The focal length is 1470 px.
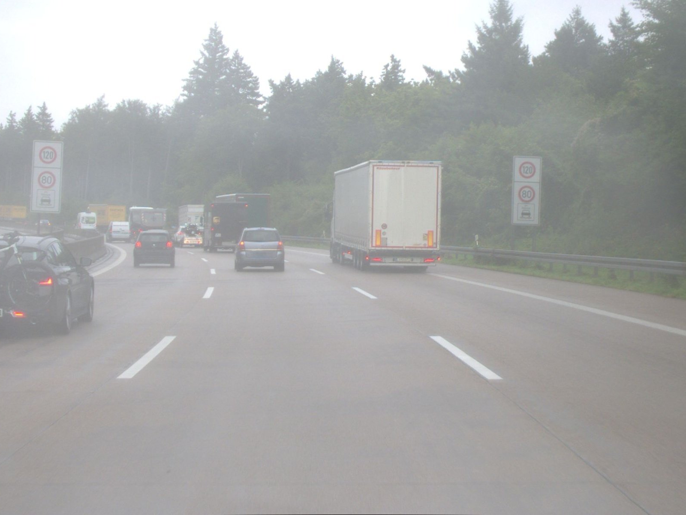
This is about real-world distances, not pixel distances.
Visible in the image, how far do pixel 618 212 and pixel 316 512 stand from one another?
55.1 metres

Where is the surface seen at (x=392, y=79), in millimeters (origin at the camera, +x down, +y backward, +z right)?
(-6107, -50702, 1730)

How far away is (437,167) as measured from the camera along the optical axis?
5096cm

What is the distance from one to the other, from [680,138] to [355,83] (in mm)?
11830

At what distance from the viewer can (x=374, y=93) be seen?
50652 millimetres

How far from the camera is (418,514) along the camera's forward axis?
789cm

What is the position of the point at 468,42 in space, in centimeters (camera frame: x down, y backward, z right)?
(-902, -6193, 531)

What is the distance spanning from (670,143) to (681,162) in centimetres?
224

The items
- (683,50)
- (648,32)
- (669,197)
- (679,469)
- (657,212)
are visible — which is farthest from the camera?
(657,212)

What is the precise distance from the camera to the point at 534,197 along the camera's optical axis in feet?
204

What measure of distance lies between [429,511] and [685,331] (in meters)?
15.4

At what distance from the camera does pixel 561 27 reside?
6150cm

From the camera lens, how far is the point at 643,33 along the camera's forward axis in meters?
49.1

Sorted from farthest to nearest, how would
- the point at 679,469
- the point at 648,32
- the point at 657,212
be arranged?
1. the point at 657,212
2. the point at 648,32
3. the point at 679,469

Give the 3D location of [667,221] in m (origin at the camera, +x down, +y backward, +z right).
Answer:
(-1.46, -60.31, 13.34)

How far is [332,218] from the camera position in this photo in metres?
51.1

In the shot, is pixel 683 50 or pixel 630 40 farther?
pixel 630 40

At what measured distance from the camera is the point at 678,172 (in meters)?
50.9

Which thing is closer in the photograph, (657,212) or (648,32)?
(648,32)

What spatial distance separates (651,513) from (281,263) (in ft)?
142

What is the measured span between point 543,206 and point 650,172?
10.3 metres

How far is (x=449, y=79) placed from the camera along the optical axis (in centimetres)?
6213

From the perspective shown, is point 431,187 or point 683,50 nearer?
point 683,50
